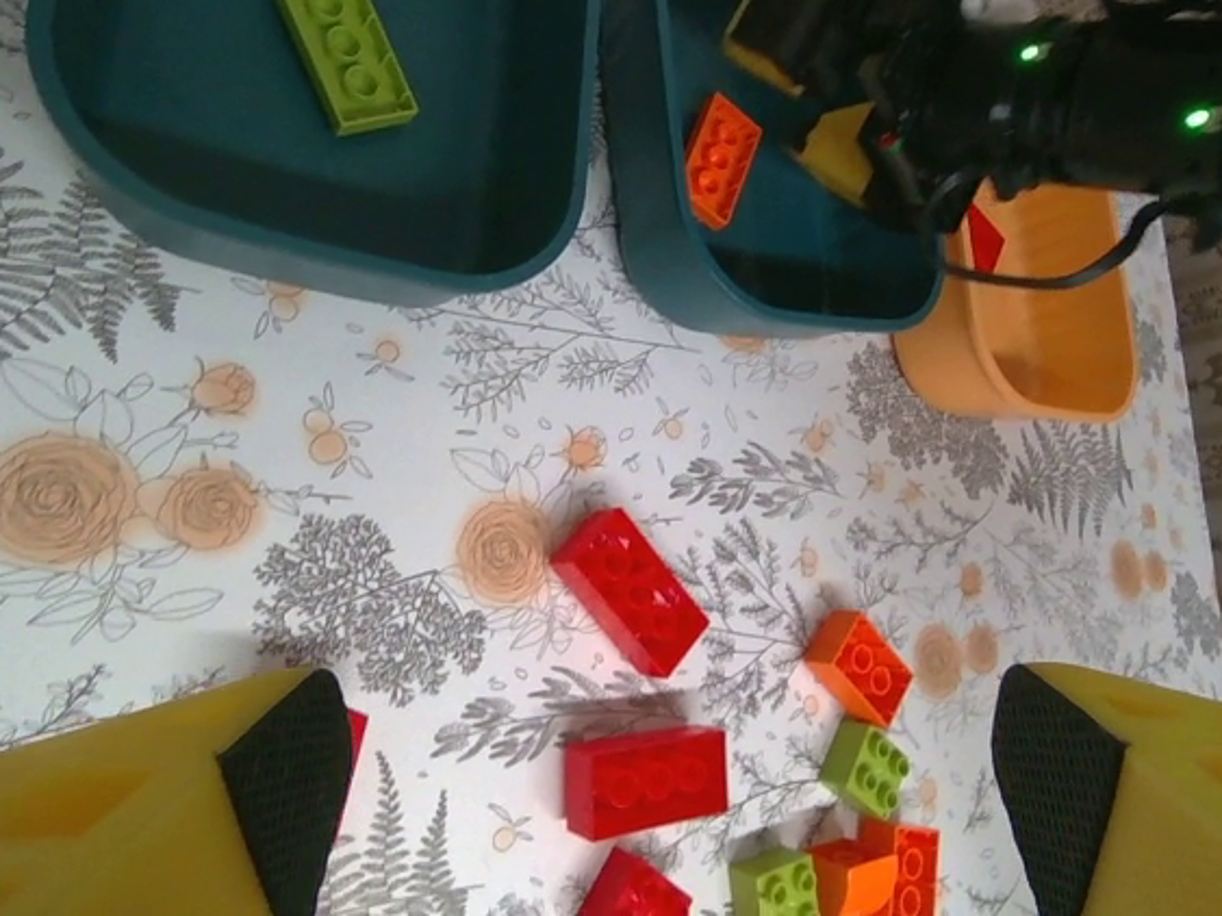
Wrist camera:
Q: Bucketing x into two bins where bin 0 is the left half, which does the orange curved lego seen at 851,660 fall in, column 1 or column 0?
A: column 1
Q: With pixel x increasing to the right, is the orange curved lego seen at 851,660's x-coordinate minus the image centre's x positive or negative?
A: positive
